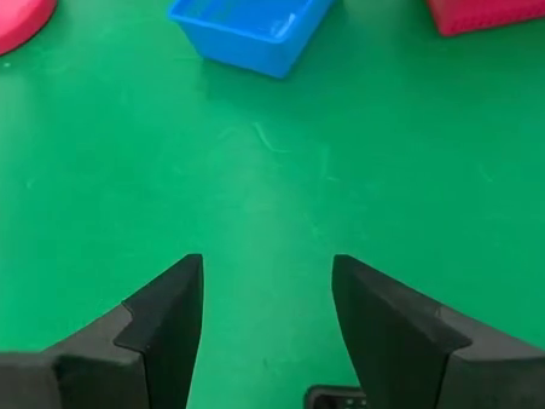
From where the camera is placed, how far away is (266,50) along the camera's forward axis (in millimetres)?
308

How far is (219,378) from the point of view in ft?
0.82

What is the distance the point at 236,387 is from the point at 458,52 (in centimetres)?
31.2

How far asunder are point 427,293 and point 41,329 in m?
0.28

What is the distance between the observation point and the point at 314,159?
311mm

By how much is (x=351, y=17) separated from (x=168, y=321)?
0.37 m

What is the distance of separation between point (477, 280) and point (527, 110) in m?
0.14

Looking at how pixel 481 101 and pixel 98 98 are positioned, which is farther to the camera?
pixel 98 98

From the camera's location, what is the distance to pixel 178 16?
320mm

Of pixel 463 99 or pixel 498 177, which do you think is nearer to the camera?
pixel 498 177

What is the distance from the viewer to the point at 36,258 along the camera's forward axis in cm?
30.3

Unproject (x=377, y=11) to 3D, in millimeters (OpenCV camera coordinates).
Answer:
(95, -177, 370)

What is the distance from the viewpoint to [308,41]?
366 mm

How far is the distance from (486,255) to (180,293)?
0.798ft

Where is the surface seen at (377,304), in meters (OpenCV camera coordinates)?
(0.021, 0.020, 0.081)

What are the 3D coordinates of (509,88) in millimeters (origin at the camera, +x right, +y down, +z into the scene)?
(179, -88, 317)

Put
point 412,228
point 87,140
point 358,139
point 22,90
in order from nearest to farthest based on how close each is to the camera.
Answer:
point 412,228
point 358,139
point 87,140
point 22,90

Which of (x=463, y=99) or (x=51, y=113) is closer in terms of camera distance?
(x=463, y=99)

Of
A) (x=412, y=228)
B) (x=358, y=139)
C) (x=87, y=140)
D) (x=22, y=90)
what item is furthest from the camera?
(x=22, y=90)

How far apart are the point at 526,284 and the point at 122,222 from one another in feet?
0.93

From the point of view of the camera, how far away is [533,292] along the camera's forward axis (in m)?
0.25

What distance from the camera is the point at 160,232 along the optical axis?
0.985ft

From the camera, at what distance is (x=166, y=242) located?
296 mm
